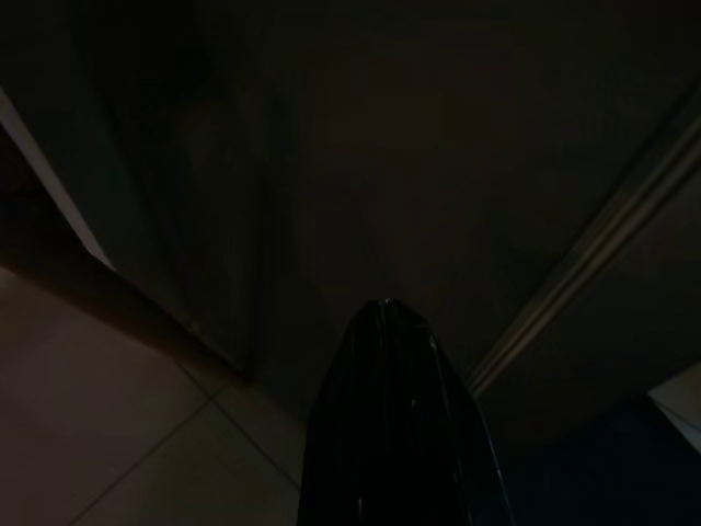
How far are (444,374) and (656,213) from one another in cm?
12.2

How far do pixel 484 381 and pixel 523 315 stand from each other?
0.261 ft

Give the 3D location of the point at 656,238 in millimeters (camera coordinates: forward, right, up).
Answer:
(158, 110, 10)

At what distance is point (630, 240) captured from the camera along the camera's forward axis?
0.541ft

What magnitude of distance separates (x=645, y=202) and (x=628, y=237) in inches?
0.66

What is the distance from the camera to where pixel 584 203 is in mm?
167

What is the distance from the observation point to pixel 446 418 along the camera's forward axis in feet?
0.231

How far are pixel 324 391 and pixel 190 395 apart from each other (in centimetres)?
85.5

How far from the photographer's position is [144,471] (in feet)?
2.528

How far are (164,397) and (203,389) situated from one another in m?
0.073

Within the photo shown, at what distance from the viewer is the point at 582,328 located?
20.9 centimetres

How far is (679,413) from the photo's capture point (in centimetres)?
85.3

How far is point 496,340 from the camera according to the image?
254 millimetres

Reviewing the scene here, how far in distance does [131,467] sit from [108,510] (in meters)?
0.070

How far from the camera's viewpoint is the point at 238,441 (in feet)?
2.652

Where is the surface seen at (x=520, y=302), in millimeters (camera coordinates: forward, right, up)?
(223, 85, -20)

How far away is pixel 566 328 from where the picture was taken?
215mm

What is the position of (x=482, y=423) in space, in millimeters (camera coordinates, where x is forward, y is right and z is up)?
(74, 22, -27)
